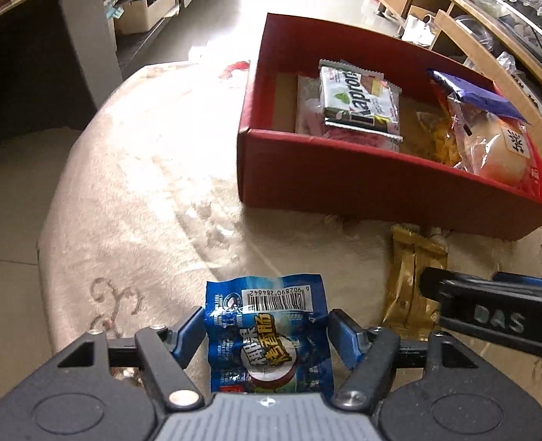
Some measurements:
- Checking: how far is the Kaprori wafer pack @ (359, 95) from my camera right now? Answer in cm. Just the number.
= 19.3
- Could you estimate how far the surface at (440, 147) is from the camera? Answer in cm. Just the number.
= 23.1
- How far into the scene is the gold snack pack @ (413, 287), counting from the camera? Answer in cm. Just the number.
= 17.0
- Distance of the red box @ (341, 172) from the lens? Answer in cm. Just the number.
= 15.4
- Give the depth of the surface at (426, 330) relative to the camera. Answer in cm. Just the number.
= 16.2
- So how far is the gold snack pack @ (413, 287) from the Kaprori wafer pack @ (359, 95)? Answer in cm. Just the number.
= 14.3
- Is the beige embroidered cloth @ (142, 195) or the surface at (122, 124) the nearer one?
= beige embroidered cloth @ (142, 195)
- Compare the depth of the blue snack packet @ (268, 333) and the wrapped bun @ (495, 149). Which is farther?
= wrapped bun
